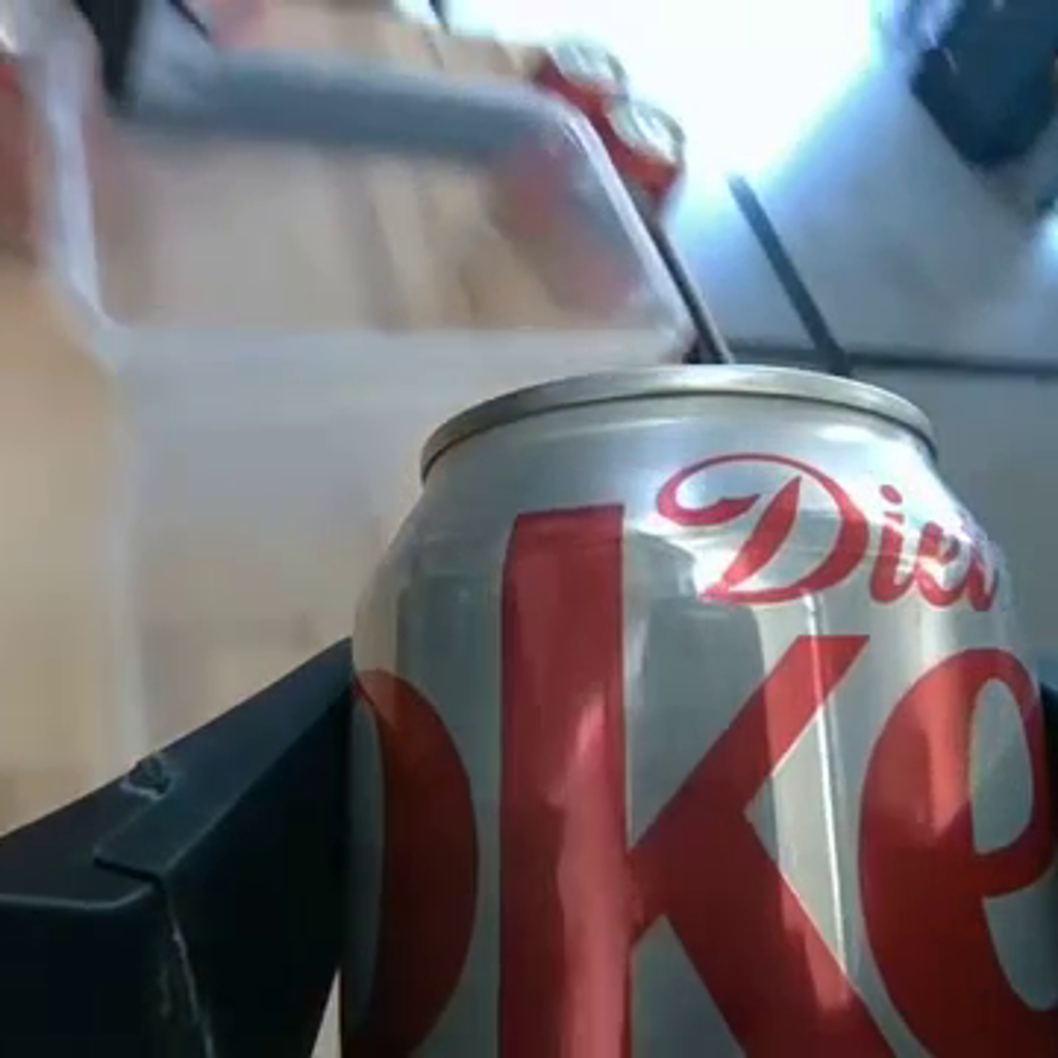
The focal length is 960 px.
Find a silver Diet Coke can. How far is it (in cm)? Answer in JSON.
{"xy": [700, 736], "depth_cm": 7.1}
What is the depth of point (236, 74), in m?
0.522
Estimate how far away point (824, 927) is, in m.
0.068
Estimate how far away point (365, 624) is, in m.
0.091
